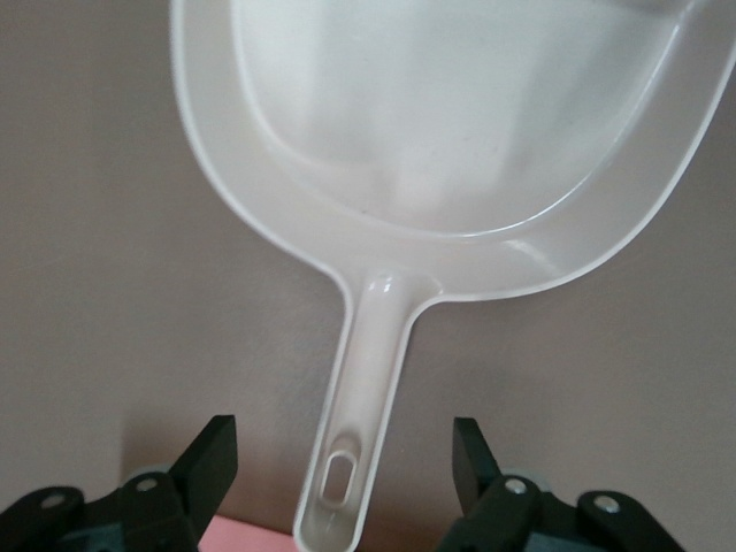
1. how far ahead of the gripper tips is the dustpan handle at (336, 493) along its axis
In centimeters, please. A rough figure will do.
approximately 7 cm
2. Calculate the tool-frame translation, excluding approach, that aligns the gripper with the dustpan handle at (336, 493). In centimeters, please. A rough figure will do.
1 cm to the left and 6 cm down
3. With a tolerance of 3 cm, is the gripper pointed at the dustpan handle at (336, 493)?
no
